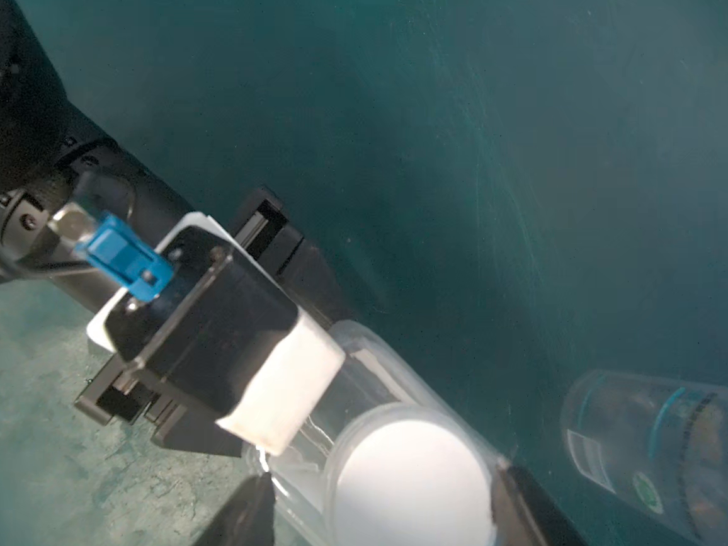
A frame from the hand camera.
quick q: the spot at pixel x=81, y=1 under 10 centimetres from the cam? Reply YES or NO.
NO
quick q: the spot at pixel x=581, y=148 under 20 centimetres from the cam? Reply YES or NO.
NO
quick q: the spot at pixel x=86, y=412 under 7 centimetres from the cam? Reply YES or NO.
NO
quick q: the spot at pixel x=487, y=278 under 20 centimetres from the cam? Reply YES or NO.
NO
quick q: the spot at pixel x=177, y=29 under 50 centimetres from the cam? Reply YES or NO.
YES
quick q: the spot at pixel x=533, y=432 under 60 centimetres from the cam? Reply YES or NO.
YES
